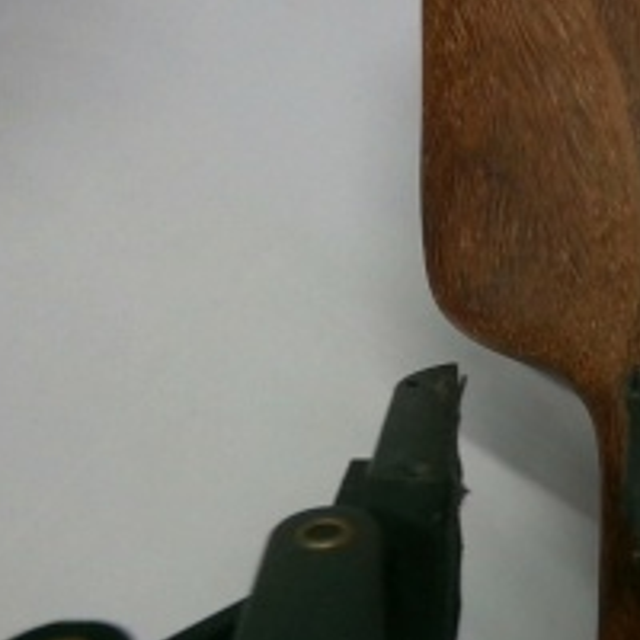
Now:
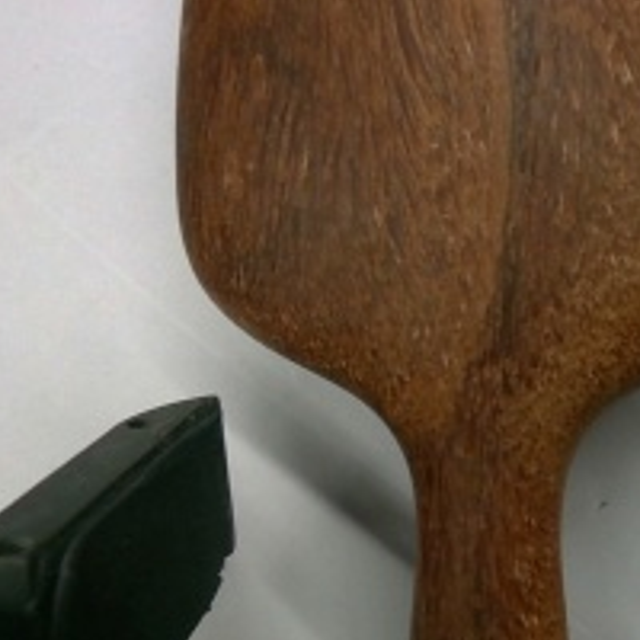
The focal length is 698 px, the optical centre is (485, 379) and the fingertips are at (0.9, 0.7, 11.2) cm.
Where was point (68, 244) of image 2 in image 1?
[320, 310]
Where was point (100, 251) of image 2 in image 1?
[342, 312]
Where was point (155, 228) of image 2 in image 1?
[378, 296]
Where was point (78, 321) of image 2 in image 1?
[331, 360]
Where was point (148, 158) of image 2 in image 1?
[370, 248]
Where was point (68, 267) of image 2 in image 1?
[321, 324]
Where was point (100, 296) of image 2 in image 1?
[344, 341]
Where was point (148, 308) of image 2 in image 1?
[379, 347]
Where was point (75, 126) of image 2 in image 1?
[318, 232]
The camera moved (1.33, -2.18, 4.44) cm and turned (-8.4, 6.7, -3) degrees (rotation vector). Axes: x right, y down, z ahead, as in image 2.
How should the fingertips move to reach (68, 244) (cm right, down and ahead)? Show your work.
Same point in image 1: (320, 310)
Lens distortion: small
With the camera's turn undone = (320, 310) rotated by (8.4, -6.7, 3) degrees = (232, 188)
Shift in x = 232 − 68 = 164 px
Pixels from centre = 232 − 485 = -253 px
Depth = (focal length × move right − pixels from centre × move ahead) ÷ shift = (698 × 1.33 − (-253) × 4.44) ÷ 164 = (928.34 − (-1123.32)) ÷ 164 = 2051.66 ÷ 164 = 12.5 cm
Right of the camera = (x − centre x) × depth ÷ focal length = (68 − 485) × 12.5 ÷ 698 = -7.5 cm
Down from the camera = (y − centre y) × depth ÷ focal length = (244 − 379) × 12.5 ÷ 698 = -2.4 cm
Offset = (right, down, depth) − fingertips = (-7.5, -2.4, 12.5) − (0.9, 0.7, 11.2) = (-8.4, -3.1, 1.3) cm
Is that point where the fingertips would close? no
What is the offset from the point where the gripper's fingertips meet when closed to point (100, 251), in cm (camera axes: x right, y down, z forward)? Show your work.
Same point in image 1: (342, 312)
Lens distortion: small
With the camera's turn undone = (342, 312) rotated by (8.4, -6.7, 3) degrees = (256, 192)
Shift in x = 256 − 100 = 156 px
Pixels from centre = 256 − 485 = -229 px
Depth = (focal length × move right − pixels from centre × move ahead) ÷ shift = (698 × 1.33 − (-229) × 4.44) ÷ 156 = (928.34 − (-1016.76)) ÷ 156 = 1945.1 ÷ 156 = 12.5 cm
Right of the camera = (x − centre x) × depth ÷ focal length = (100 − 485) × 12.5 ÷ 698 = -6.9 cm
Down from the camera = (y − centre y) × depth ÷ focal length = (251 − 379) × 12.5 ÷ 698 = -2.3 cm
Offset = (right, down, depth) − fingertips = (-6.9, -2.3, 12.5) − (0.9, 0.7, 11.2) = (-7.8, -3.0, 1.3) cm
Is that point where the fingertips would close? no
